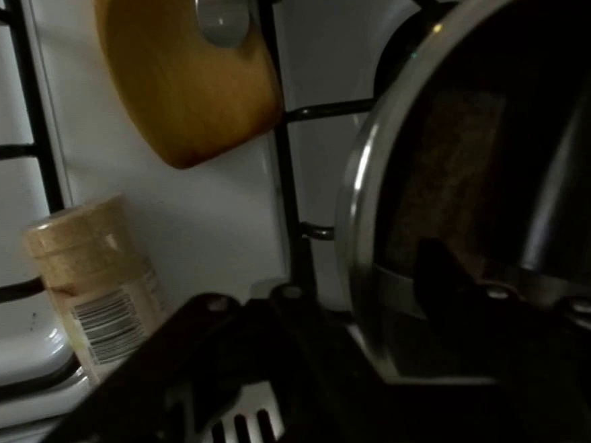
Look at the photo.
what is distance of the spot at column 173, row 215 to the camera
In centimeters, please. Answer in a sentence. I'd estimate 24cm.
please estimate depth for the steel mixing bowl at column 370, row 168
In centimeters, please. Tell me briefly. About 13cm from the camera.
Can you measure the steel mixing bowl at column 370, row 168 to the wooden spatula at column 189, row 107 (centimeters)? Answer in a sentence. The distance is about 12cm.
